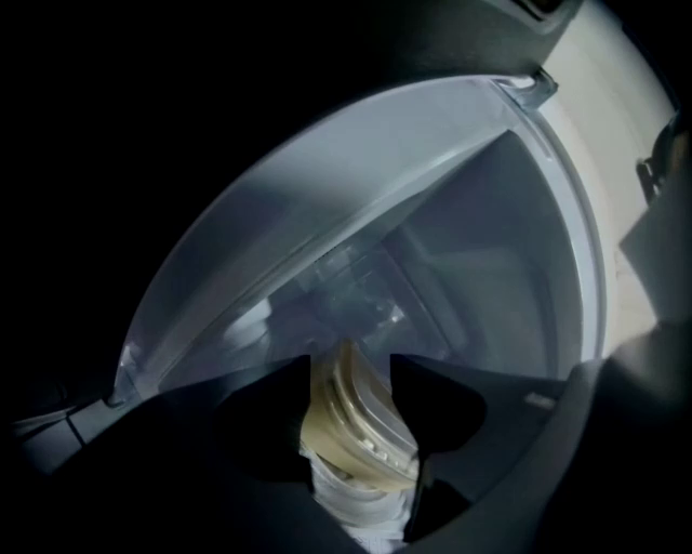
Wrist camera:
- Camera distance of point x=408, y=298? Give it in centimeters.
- 30.0 cm
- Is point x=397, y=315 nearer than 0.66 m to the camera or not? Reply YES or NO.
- YES
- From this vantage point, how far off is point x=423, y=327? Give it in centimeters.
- 30.2 cm
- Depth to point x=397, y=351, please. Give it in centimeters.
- 30.1 cm
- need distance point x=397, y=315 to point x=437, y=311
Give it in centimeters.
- 7.7 cm
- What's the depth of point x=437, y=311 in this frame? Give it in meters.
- 0.261 m
